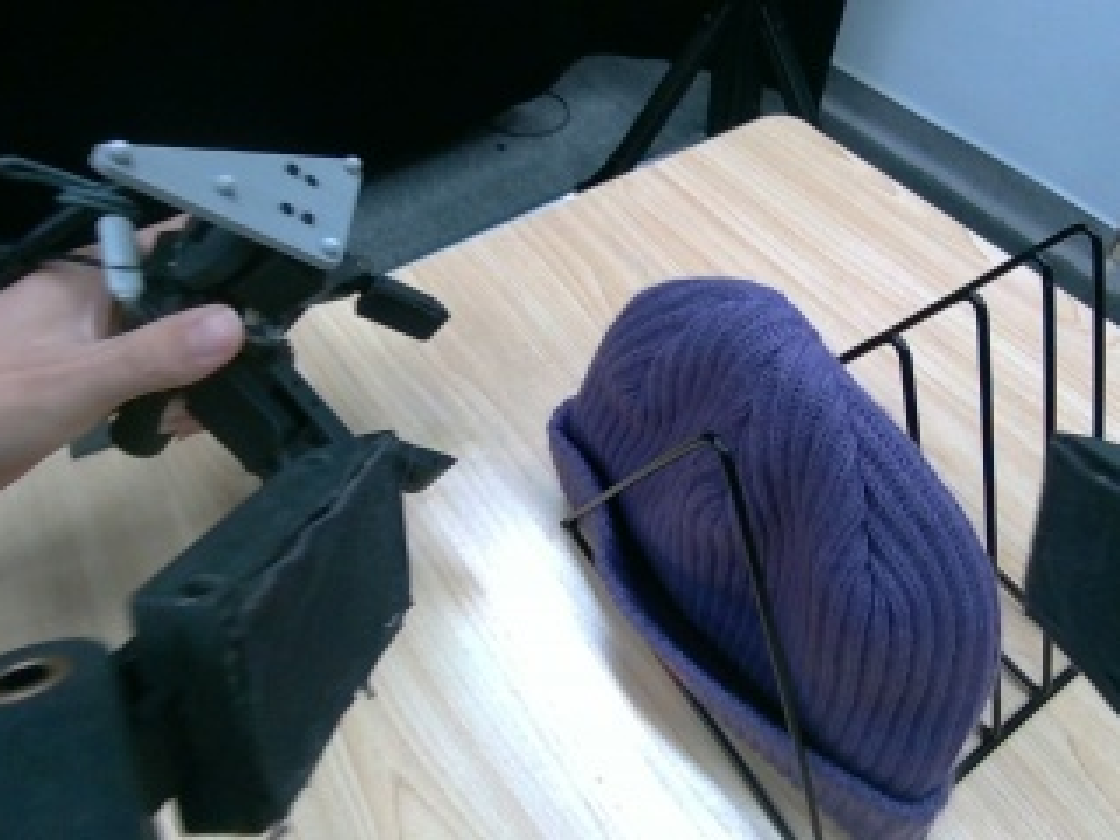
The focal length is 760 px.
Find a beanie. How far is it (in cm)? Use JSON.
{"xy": [789, 526], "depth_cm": 21.9}
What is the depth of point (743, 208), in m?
0.532
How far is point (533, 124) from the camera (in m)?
1.694
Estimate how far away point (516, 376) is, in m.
0.435
